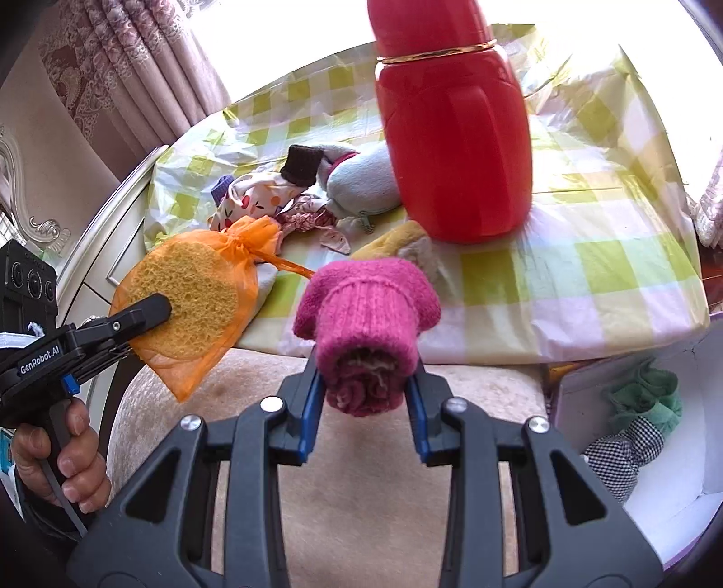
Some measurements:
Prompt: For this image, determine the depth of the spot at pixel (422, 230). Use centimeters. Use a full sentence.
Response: Seen from the camera, the spot at pixel (422, 230) lies at a depth of 21.2 cm.

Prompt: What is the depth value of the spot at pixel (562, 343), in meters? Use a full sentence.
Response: Seen from the camera, the spot at pixel (562, 343) lies at a depth of 0.164 m.

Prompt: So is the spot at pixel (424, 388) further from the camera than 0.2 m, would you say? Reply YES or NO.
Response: NO.

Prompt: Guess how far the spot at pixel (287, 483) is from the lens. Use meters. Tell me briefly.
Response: The spot at pixel (287, 483) sits 0.116 m from the camera.

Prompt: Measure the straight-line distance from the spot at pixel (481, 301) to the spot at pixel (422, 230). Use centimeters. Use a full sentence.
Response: The spot at pixel (481, 301) and the spot at pixel (422, 230) sit about 7.4 cm from each other.

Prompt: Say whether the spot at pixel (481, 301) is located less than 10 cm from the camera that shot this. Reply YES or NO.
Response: NO.

